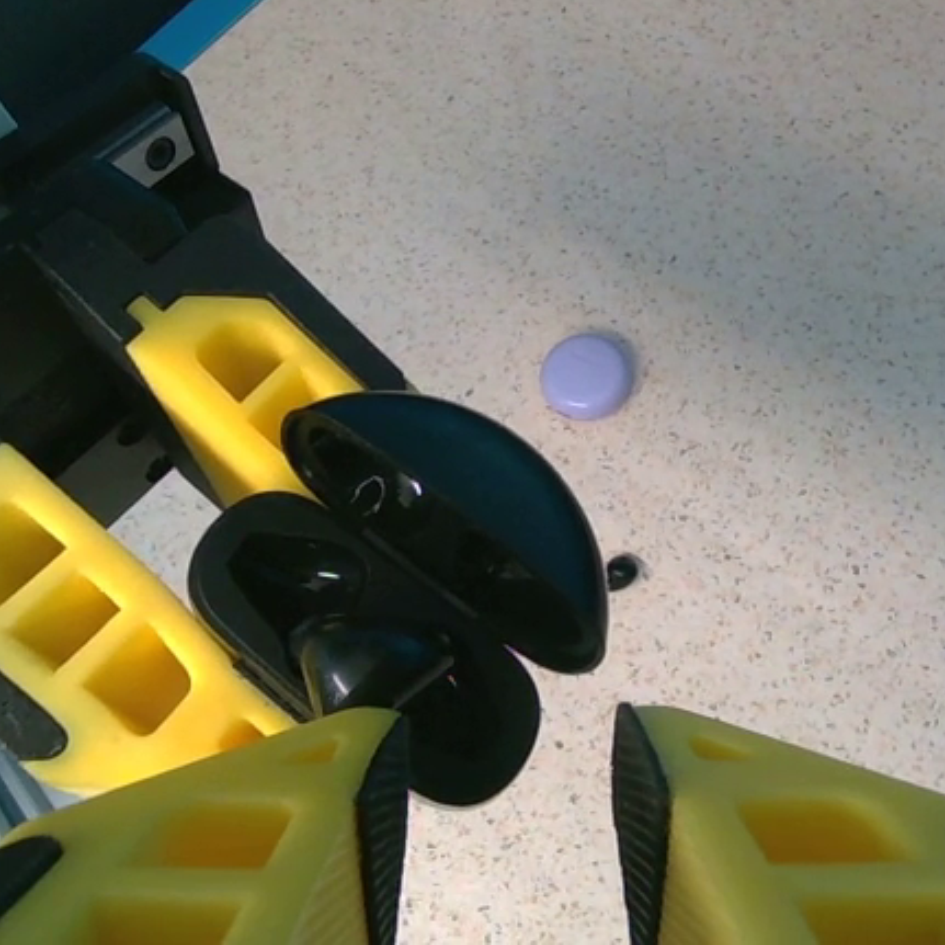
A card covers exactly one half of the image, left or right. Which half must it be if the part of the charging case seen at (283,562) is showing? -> right
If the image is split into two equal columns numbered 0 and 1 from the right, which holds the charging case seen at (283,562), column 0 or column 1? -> column 1
